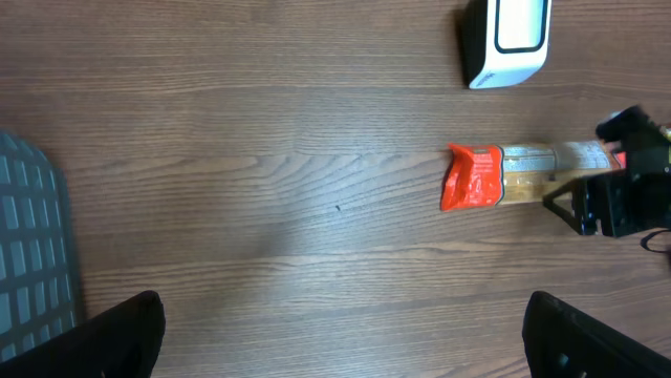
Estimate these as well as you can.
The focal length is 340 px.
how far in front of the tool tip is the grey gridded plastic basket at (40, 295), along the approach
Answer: Estimated 14.4 centimeters.
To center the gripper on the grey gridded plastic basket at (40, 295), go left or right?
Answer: left
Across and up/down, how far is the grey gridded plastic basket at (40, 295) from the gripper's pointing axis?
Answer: The gripper should go 24.9 centimeters to the left and 13.2 centimeters down.
